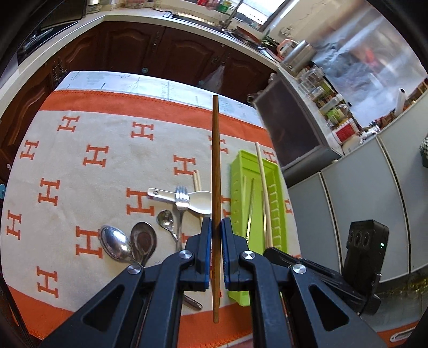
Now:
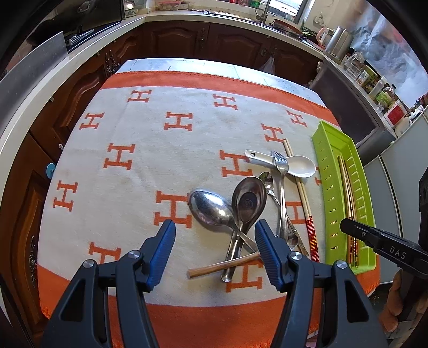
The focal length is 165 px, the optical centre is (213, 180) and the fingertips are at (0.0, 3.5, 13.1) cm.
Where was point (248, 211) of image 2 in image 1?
[144, 247]
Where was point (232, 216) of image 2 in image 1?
[131, 251]
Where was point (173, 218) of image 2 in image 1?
[89, 249]
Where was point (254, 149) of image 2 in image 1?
[158, 186]
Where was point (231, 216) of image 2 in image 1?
[131, 251]
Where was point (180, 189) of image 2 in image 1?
[93, 225]
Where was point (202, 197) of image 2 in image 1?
[109, 233]
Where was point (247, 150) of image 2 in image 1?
[150, 188]
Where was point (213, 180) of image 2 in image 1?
[118, 218]
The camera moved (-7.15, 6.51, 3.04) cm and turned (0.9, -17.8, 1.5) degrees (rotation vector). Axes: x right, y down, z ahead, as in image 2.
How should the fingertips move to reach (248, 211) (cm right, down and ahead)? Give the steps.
Same point in image 1: (144, 247)
Lens distortion: too large to triangulate
Depth by eye ≈ 19.2 cm
Right of the camera ≈ 4.2 cm
Down from the camera ≈ 3.7 cm
Offset = (right, down, depth) − fingertips = (4.2, 3.7, 19.2) − (0.0, 3.5, 13.1) = (4.2, 0.2, 6.1) cm
If I closed now, would that point be between the fingertips? no
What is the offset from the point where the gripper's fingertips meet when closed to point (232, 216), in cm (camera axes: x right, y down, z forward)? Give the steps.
Same point in image 1: (131, 251)
Lens distortion: too large to triangulate
Depth by eye ≈ 19.6 cm
Right of the camera = (x − centre x) × depth / focal length = (232 − 213) × 19.6 / 165 = 2.3 cm
Down from the camera = (y − centre y) × depth / focal length = (216 − 180) × 19.6 / 165 = 4.3 cm
Offset = (right, down, depth) − fingertips = (2.3, 4.3, 19.6) − (0.0, 3.5, 13.1) = (2.3, 0.8, 6.5) cm
If I closed now, would that point be between the fingertips? no
